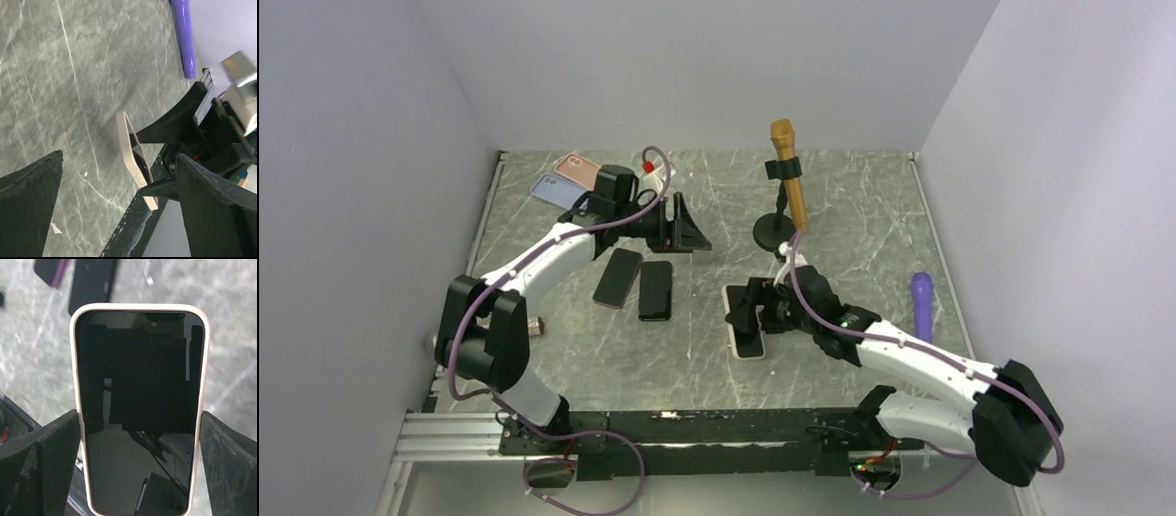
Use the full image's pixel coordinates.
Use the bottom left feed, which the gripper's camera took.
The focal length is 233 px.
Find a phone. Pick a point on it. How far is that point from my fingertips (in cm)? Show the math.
Where the fingertips would meet: pixel (140, 415), depth ≈ 14.9 cm
Phone: pixel (140, 393), depth ≈ 13.3 cm
Forward = object depth - fingertip depth = 13.3 - 14.9 = -1.6 cm
Right of the fingertips ≈ 0.1 cm
Down from the fingertips ≈ -1.5 cm
Total distance = √(forward² + right² + down²) = √((-1.6)² + 0.1² + (-1.5)²) = 2.2 cm
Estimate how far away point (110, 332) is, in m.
0.122
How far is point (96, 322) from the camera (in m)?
0.121
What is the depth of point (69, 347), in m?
0.335
